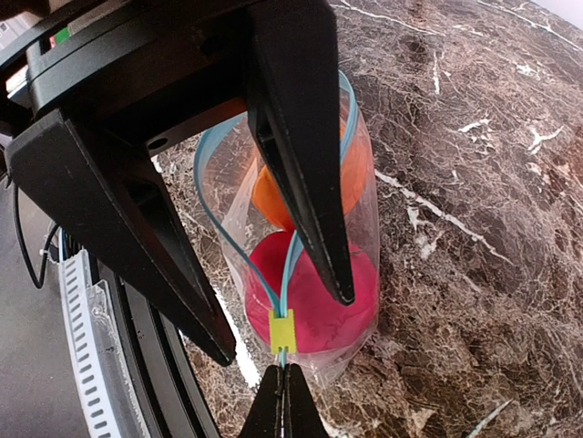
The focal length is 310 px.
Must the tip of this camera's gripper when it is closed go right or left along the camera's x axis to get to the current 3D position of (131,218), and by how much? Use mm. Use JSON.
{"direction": "left", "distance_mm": 33}

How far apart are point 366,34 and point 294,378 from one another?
41.1 cm

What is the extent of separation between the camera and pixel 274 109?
0.061m

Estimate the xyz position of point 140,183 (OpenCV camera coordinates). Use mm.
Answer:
(-43, -11, 88)

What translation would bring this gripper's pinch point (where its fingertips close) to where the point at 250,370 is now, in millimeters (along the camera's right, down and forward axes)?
(-23, 53, 105)

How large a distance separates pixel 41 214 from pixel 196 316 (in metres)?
0.426

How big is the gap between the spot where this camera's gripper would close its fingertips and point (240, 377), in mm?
123

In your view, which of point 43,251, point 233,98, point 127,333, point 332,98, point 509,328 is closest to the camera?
point 332,98

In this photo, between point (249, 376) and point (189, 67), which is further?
point (249, 376)

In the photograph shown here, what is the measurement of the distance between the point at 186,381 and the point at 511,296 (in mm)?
244

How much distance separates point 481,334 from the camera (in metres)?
0.170

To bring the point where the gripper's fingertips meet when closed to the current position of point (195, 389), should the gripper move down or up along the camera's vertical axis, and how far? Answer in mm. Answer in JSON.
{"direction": "down", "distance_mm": 72}

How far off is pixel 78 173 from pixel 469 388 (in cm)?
22.4

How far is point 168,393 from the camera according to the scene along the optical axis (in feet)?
0.663

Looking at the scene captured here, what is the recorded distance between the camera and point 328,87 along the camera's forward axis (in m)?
0.062

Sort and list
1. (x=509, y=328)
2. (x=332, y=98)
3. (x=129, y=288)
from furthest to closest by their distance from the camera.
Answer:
1. (x=129, y=288)
2. (x=509, y=328)
3. (x=332, y=98)

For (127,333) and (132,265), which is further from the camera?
(127,333)

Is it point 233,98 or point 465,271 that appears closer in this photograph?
point 233,98

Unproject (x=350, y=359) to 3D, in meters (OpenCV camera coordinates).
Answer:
(0.044, 0.091, 0.187)

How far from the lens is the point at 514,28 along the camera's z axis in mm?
305

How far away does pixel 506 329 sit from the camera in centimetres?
16.5

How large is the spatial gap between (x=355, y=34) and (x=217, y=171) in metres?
0.264

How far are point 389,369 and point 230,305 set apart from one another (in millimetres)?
122

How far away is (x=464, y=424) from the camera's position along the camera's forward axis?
145 millimetres

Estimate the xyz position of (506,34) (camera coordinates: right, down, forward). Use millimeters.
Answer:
(308, -256, 302)

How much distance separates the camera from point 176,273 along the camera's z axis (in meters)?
0.073

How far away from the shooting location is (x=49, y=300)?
27.3 centimetres
